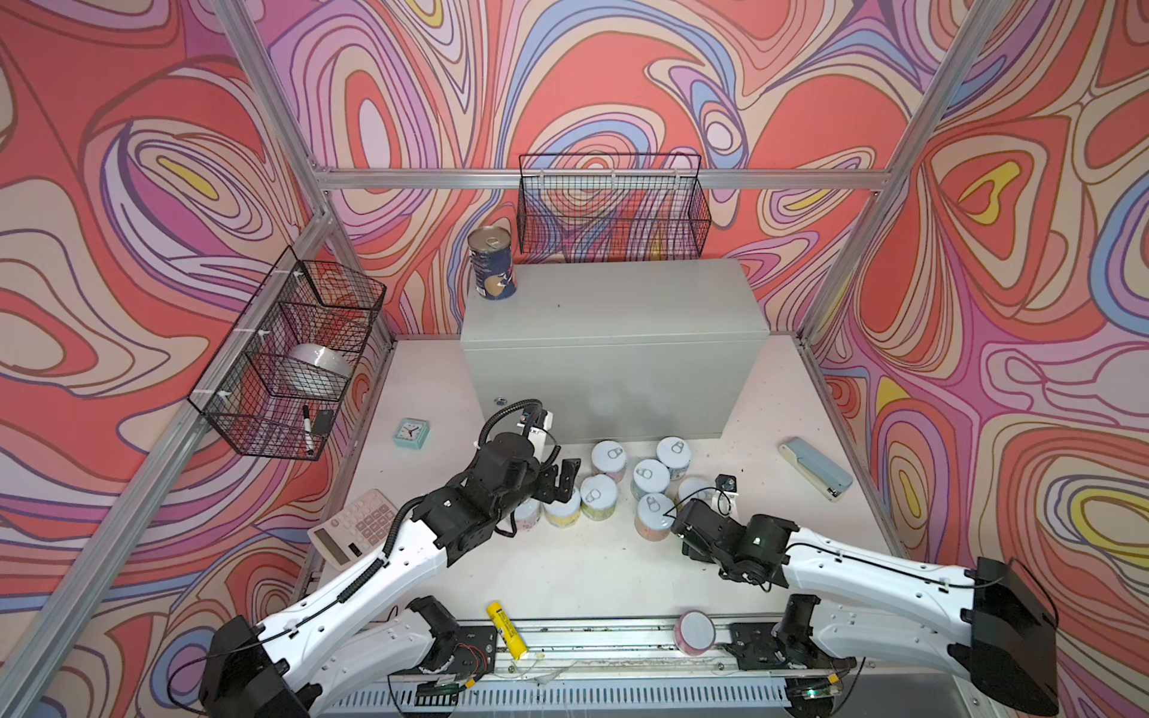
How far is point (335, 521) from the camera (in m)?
0.87
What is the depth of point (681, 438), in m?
0.95
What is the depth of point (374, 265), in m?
1.08
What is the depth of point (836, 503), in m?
0.93
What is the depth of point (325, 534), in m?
0.84
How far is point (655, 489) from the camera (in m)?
0.89
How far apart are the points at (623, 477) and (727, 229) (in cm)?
63.4
